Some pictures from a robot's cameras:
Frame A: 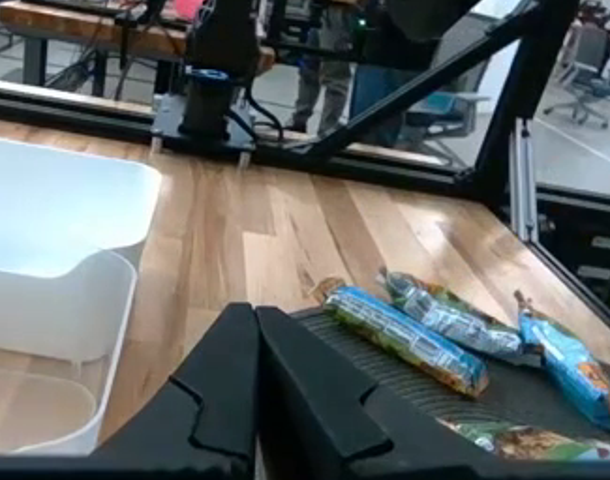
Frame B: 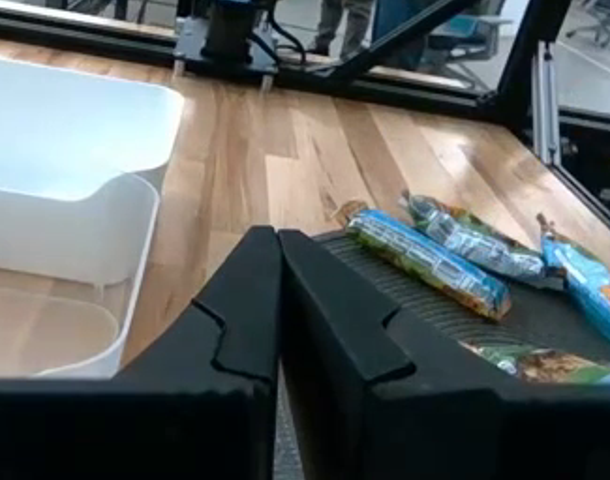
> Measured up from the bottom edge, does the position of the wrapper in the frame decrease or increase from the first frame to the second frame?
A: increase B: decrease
A
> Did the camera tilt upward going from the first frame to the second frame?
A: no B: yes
A
